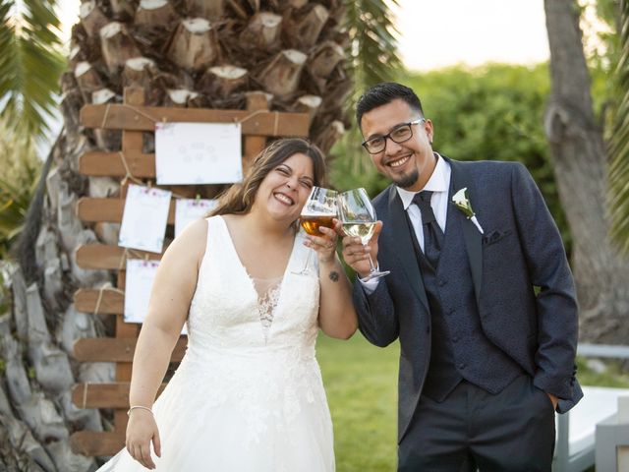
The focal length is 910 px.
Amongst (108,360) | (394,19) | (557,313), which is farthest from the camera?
(394,19)

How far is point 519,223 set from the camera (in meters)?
3.18

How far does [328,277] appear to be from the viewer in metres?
3.33

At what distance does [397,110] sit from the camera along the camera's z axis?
3197mm

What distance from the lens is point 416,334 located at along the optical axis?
3195mm

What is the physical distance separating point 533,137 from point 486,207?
903cm

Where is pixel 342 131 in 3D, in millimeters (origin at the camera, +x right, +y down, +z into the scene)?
(153, -571, 4949)

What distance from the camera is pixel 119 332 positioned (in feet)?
14.4

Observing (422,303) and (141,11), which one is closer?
(422,303)

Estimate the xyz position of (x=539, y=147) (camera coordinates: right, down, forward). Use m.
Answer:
(3.45, -1.35, 13.95)

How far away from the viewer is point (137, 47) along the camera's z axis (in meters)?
4.47

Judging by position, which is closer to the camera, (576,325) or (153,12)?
(576,325)

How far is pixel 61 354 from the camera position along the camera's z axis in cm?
463

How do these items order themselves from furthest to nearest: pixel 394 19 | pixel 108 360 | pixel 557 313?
pixel 394 19
pixel 108 360
pixel 557 313

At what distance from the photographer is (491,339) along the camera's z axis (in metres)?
3.12

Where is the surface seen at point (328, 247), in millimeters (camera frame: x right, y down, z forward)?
(50, 40, 3178)

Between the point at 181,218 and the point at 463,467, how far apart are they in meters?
1.87

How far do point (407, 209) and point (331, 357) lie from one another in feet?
27.5

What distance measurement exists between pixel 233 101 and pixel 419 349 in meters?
1.85

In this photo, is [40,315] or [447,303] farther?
[40,315]

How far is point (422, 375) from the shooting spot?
10.5 feet

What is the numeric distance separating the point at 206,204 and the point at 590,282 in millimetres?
7096

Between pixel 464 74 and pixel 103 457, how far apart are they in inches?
473
